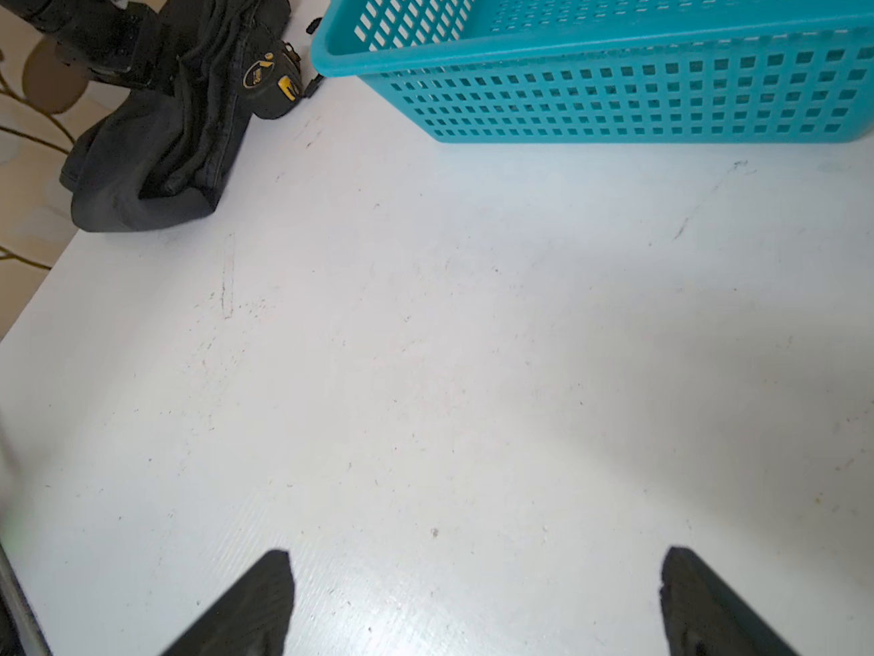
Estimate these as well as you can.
i need the depth for the teal basket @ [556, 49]
Options: 36.0 cm | 20.6 cm | 62.9 cm | 110.1 cm
20.6 cm
Estimate the sideways and vertical offset of the teal basket from the gripper's line of sight.
Options: right 4.2 cm, down 9.8 cm | left 4.2 cm, down 9.8 cm | right 4.2 cm, up 9.8 cm | left 4.2 cm, up 9.8 cm
right 4.2 cm, up 9.8 cm
